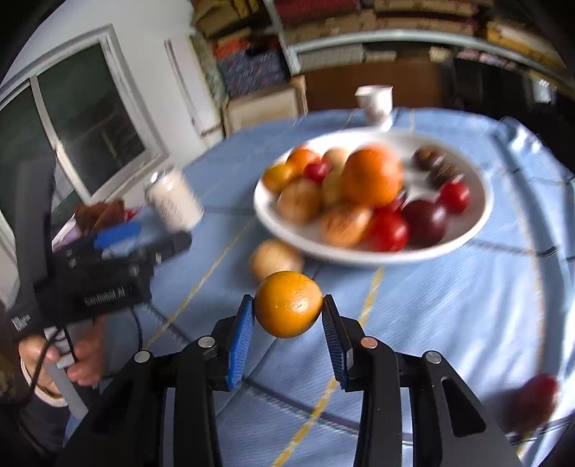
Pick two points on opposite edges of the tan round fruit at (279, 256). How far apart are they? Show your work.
True span ≈ 4.1 cm
Opposite edges: (249, 264), (299, 252)
Span in pixels = sqrt((299 - 249)^2 + (264 - 252)^2) = 51 px
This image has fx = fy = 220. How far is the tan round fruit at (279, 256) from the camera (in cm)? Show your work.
Distance from the camera = focal length * true span / span in pixels = 220 * 4.1 / 51 = 17.7 cm
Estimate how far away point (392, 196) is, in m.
0.145
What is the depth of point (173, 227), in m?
0.282
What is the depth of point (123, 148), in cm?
99.6
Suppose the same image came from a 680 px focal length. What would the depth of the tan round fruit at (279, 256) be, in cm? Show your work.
Distance from the camera = focal length * true span / span in pixels = 680 * 4.1 / 51 = 54.7 cm
